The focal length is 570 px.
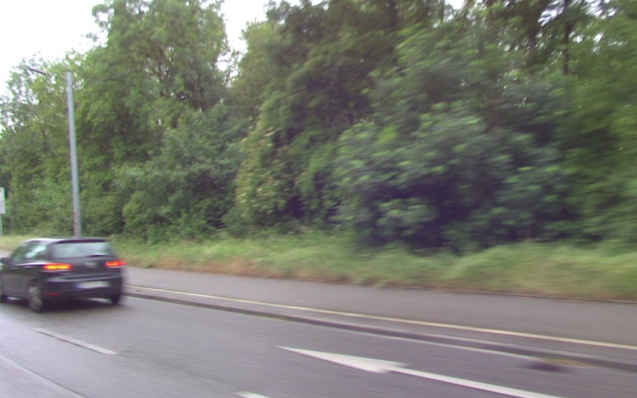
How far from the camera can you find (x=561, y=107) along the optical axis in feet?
43.3

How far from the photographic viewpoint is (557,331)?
23.5 ft

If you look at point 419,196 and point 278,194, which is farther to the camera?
point 278,194

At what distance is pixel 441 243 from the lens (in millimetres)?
13778

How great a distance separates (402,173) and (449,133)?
187 cm

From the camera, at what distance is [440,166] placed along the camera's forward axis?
12385 millimetres

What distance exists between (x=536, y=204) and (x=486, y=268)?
8.37ft

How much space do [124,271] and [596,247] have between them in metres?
9.73

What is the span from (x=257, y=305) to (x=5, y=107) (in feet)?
171

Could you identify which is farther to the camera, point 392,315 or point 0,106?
point 0,106

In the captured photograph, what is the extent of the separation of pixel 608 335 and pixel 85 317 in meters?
9.14

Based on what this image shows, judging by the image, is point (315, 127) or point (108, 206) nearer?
point (315, 127)

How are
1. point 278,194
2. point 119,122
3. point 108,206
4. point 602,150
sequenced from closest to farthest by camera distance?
1. point 602,150
2. point 278,194
3. point 108,206
4. point 119,122

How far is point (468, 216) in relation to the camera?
13.4m

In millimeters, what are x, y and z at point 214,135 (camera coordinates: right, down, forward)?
(-4969, -2942, 28077)

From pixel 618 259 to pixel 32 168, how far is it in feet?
181

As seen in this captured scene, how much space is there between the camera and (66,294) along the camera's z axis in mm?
10507

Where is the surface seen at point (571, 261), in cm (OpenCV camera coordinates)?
(436, 105, 943)

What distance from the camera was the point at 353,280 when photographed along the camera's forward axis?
12687 millimetres

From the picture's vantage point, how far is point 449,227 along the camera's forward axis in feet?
44.0

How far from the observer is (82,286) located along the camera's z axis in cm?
1063

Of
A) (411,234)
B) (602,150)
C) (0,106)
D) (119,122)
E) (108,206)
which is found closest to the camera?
(411,234)

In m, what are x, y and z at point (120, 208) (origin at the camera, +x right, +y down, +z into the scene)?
(-10.06, 0.53, 29.94)
